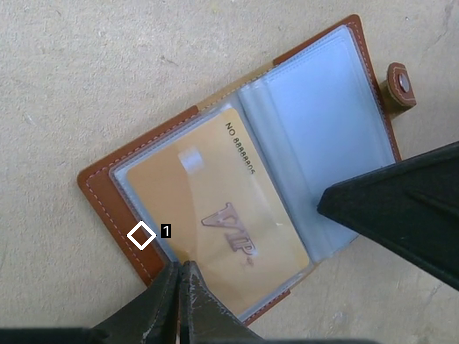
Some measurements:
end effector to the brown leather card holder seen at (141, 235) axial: 11 mm.
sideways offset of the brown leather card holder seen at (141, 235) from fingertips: Left 17 mm.
